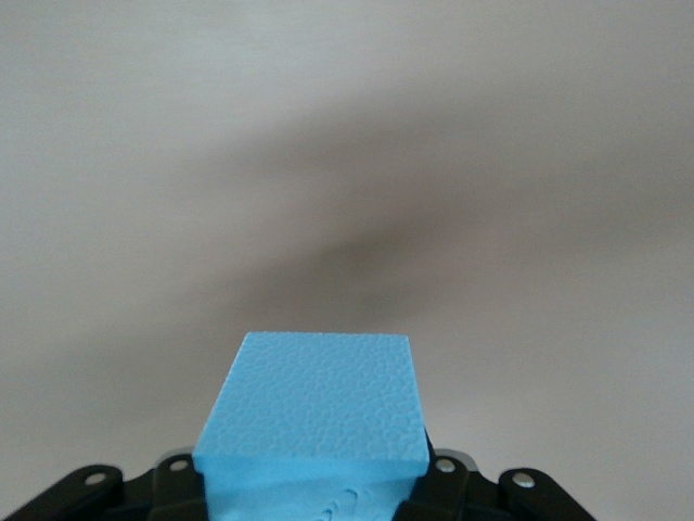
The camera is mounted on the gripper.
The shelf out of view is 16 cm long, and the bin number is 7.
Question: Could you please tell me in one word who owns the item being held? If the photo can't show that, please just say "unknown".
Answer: Unknown

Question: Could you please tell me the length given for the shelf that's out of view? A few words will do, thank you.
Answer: It is 16 cm.

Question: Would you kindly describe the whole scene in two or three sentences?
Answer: A light blue block with a textured, foam-like surface sits between the black fingers of a gripper. Behind it is a plain, pale grey surface with soft, blurry shadows across it. Nothing else stands out in view.

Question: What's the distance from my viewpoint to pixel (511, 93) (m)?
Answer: 0.254 m

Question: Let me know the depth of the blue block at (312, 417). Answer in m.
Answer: 0.117 m

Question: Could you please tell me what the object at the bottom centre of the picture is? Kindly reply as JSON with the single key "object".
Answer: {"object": "light blue foam-like block"}

